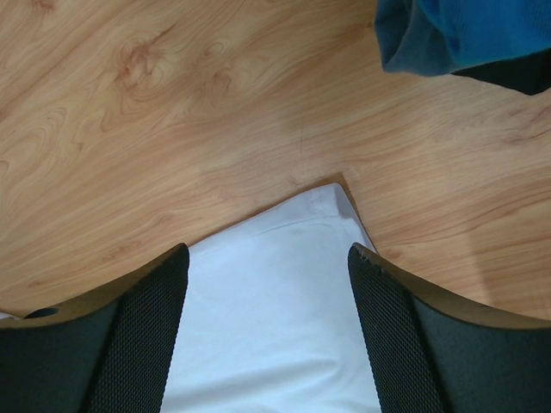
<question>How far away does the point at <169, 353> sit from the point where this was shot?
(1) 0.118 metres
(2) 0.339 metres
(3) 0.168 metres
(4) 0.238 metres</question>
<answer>1</answer>
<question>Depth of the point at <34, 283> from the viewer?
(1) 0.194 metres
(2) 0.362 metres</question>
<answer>2</answer>
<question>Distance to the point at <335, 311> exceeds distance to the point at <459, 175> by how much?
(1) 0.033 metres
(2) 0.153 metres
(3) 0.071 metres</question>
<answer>3</answer>
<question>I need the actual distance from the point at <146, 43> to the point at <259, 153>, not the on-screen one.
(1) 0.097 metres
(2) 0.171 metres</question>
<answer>1</answer>
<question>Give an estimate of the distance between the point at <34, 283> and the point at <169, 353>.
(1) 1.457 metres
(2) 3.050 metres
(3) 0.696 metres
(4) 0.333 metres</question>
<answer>4</answer>
